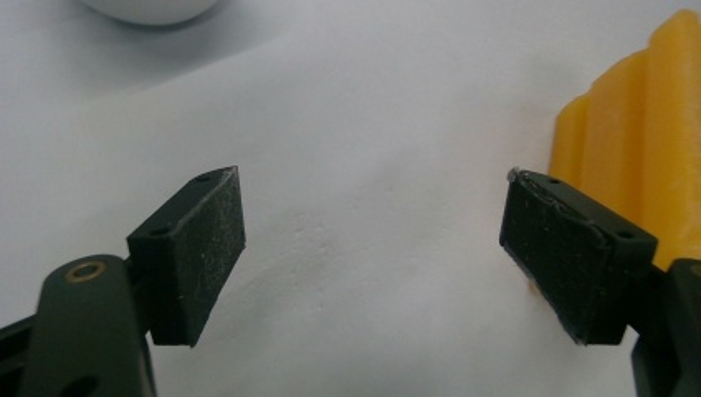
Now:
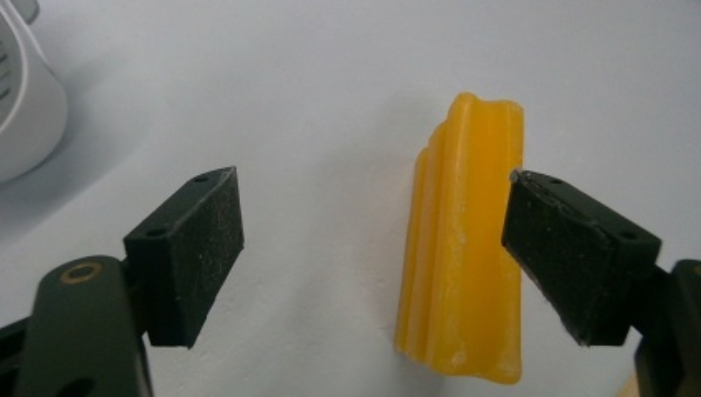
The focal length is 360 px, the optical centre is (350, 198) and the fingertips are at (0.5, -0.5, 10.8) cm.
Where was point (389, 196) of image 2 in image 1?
[528, 140]
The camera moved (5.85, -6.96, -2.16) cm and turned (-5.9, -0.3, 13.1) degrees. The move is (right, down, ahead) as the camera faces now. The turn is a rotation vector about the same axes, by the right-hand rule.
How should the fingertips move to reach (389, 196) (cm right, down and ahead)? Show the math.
Same point in image 1: (528, 140)
Lens distortion: small
Corrected for the turn = (528, 140) rotated by (5.9, 0.3, -13.1) degrees = (513, 61)
Parallax in y = 61 - 196 = -135 px
Pixels from centre = 61 - 198 = -137 px
Depth = (focal length * move down - pixels from centre * move ahead) / parallax = (360 * (-6.96) - (-137) * (-2.16)) / (-135) = (-2505.6 - 295.92) / (-135) = -2801.52 / (-135) = 20.8 cm
Right of the camera = (x - centre x) * depth / focal length = (389 - 350) * 20.8 / 360 = 2.3 cm
Down from the camera = (y - centre y) * depth / focal length = (196 - 198) * 20.8 / 360 = -0.1 cm
Offset = (right, down, depth) - fingertips = (2.3, -0.1, 20.8) - (0.5, -0.5, 10.8) = (1.8, 0.4, 10.0) cm
Between the fingers? no
